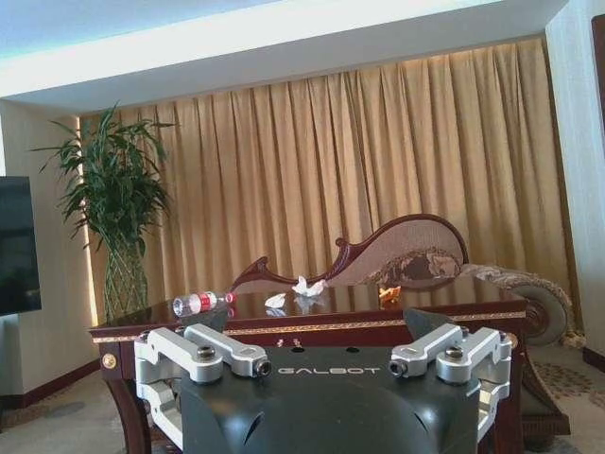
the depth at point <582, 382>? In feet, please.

The image puts point <582, 382> at a depth of 7.1 ft.

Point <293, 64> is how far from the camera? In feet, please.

From the viewpoint of this photo, point <293, 64> is 9.1 ft away.

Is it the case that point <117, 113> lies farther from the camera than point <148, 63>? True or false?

true

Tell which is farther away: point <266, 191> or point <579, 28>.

From the camera's viewpoint, the farther of point <266, 191> and point <579, 28> is point <266, 191>.

